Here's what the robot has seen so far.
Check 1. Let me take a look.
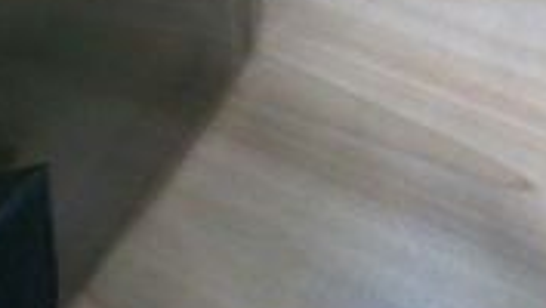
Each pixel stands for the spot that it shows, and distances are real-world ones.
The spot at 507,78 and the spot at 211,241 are 79 mm apart.
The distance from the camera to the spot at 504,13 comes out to 172 mm.
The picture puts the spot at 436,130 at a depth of 153 mm.
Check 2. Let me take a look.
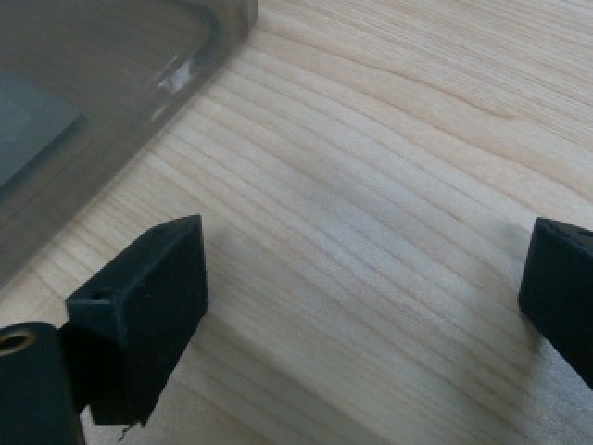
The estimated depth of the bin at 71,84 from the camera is 142 mm.
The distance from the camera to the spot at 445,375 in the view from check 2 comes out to 91 mm.
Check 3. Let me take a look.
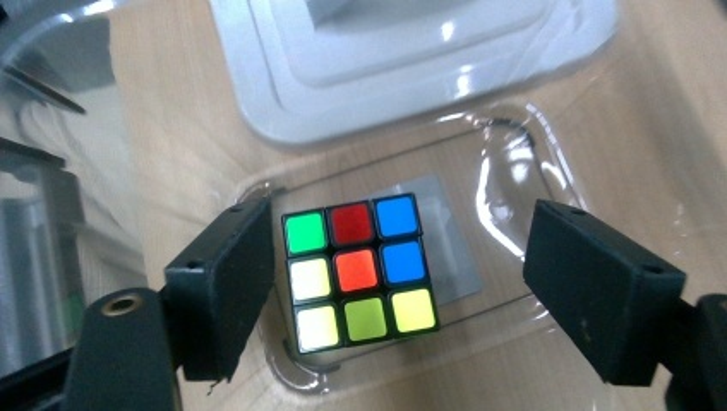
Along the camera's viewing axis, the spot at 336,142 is 220 mm out.
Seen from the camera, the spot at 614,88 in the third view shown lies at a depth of 226 mm.
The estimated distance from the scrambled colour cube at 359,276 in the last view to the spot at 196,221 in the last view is 117 mm.
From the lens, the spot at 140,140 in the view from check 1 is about 155 mm away.
